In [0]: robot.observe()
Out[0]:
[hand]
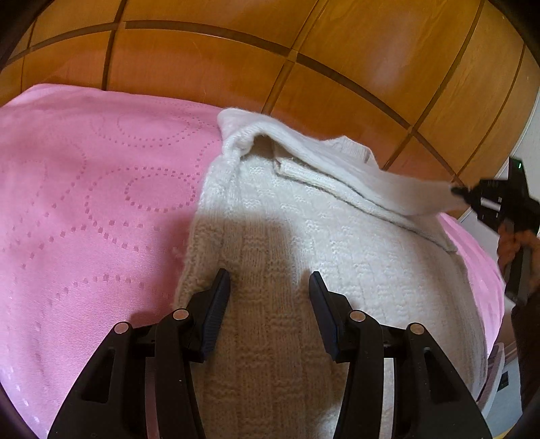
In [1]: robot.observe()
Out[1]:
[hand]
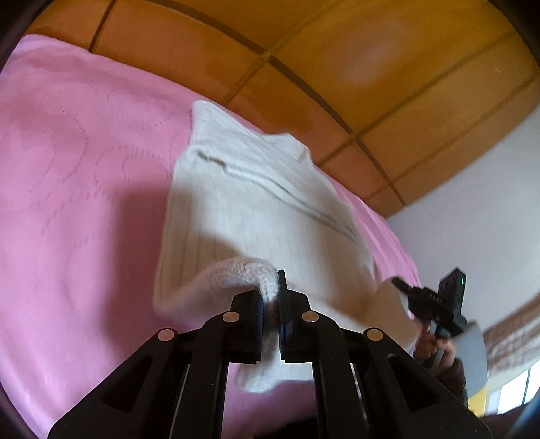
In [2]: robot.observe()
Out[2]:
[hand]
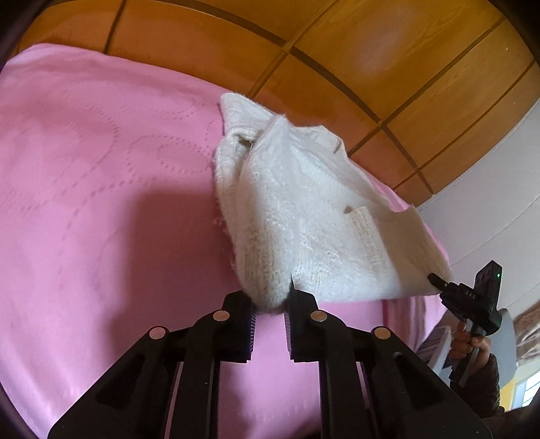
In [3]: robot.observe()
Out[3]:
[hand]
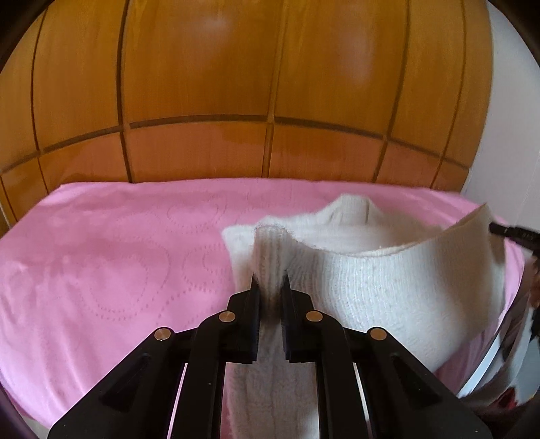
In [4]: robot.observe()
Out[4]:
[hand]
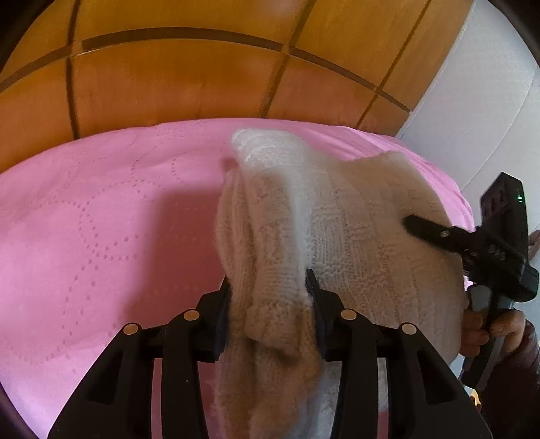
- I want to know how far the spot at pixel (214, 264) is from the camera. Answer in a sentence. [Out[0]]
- The spot at pixel (214, 264) lies at roughly 0.127 m from the camera.
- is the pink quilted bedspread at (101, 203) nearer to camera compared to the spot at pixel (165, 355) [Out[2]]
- no
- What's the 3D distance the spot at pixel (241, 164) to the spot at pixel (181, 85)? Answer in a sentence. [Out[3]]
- The spot at pixel (241, 164) and the spot at pixel (181, 85) sit about 0.266 m from each other.
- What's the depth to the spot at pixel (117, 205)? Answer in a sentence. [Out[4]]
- The camera is separated from the spot at pixel (117, 205) by 0.172 m.
